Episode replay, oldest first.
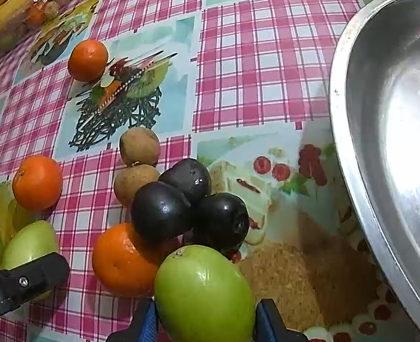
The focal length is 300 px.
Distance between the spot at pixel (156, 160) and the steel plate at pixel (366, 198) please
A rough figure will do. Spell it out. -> eleven centimetres
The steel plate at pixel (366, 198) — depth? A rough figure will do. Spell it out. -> ten centimetres
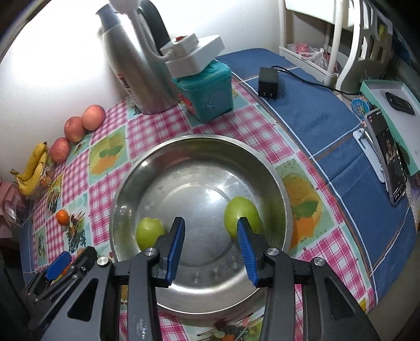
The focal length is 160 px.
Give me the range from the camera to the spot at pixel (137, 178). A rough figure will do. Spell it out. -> twenty-two centimetres
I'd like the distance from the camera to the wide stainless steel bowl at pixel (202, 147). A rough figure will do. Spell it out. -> twenty-two centimetres
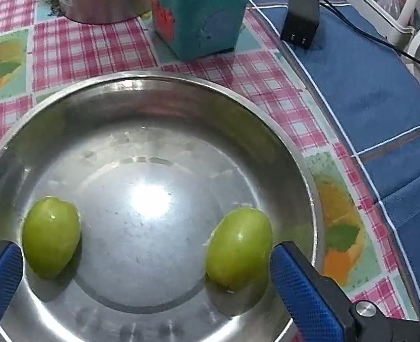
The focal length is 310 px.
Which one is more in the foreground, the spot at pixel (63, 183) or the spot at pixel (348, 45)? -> the spot at pixel (63, 183)
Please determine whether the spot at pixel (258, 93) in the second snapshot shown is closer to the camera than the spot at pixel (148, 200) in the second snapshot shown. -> no
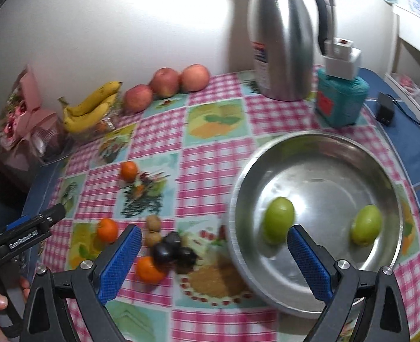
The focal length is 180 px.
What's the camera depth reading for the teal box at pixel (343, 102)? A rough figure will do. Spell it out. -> twenty-one centimetres
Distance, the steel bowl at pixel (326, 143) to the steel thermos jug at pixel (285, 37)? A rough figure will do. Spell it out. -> nineteen centimetres
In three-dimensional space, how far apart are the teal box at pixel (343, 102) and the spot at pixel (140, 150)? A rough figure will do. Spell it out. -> thirty-seven centimetres
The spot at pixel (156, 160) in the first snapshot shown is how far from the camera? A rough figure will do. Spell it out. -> seventeen centimetres
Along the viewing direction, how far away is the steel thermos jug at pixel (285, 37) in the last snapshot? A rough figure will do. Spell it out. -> twenty-two centimetres
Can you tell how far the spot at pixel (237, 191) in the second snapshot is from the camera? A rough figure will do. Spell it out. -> twenty-one centimetres
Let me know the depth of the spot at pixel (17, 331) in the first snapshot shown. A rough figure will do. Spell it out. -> seventeen centimetres
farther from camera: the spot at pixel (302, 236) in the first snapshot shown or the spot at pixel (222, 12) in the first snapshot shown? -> the spot at pixel (222, 12) in the first snapshot shown
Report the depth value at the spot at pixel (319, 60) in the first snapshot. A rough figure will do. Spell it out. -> seventeen centimetres
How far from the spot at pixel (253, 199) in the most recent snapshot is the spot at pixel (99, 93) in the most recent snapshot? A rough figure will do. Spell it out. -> forty-six centimetres
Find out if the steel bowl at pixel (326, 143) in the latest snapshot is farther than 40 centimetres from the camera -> no
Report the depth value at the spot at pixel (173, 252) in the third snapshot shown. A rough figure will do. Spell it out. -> twenty centimetres
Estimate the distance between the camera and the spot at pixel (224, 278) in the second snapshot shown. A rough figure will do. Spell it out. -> seventeen centimetres
